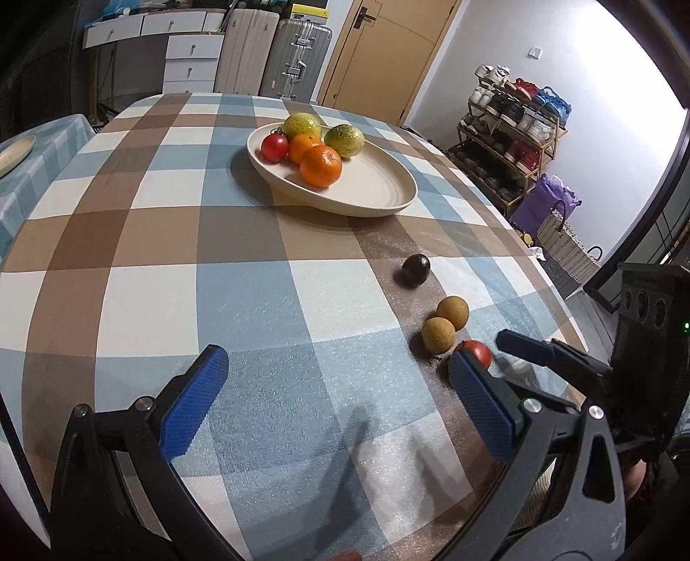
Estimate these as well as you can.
- Compared with the shoe rack at pixel (547, 150), which side is the red tomato at pixel (276, 145) on in the image, left or right?
= left
- relative to the shoe rack at pixel (547, 150), is the dark round fruit at pixel (415, 269) left or right in the picture?
= left
- hey, quick one: if someone slid the shoe rack at pixel (547, 150) over to the cream plate at pixel (374, 186), would it be getting closer to the camera or farther from it?
= closer
- The red tomato at pixel (276, 145) is fixed in place. Closer to the camera or farther from it: which way does the shoe rack at pixel (547, 150) have to go to reach it?
= closer
- Going from the dark round fruit at pixel (415, 269) to the cream plate at pixel (374, 186), what are the camera-frame left/right, up/down and forward/back distances? (Unit: inches) Count right and up and forward as positive.
= (-0.7, +4.0, +4.0)
